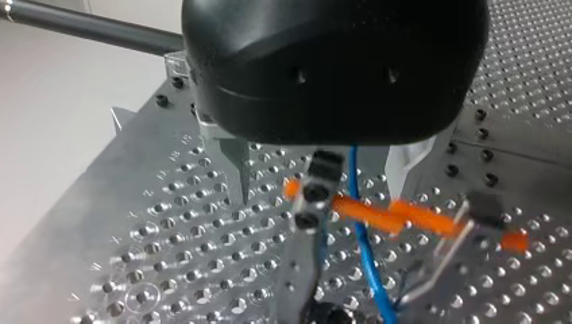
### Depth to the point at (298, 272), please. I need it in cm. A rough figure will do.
8 centimetres

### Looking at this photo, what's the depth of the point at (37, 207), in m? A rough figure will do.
1.18 metres

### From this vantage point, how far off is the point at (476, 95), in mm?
411 millimetres

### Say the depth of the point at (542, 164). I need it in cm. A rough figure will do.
34 centimetres

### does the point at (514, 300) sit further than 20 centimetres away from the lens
yes

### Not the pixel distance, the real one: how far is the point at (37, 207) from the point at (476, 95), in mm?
1202 millimetres

